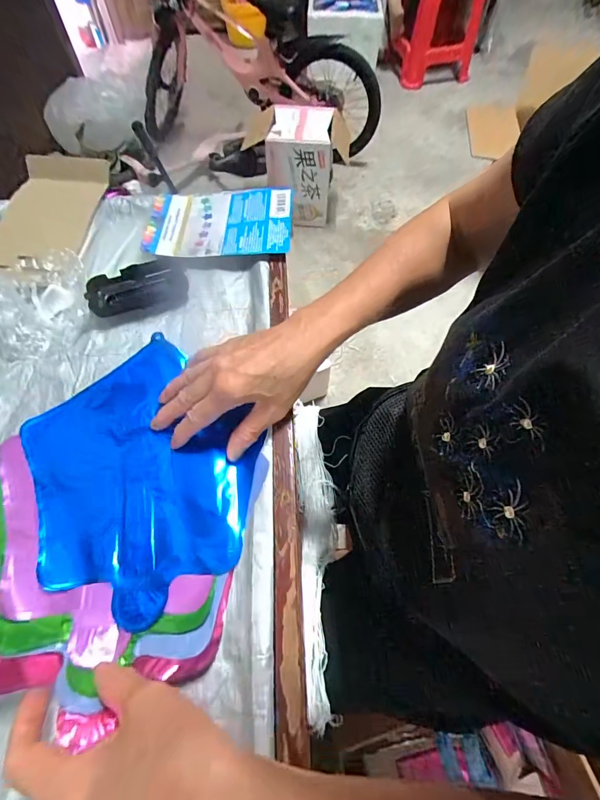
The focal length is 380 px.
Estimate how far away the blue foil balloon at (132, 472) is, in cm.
36.3
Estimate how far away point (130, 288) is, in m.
0.436
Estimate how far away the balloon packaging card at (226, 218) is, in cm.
48.7
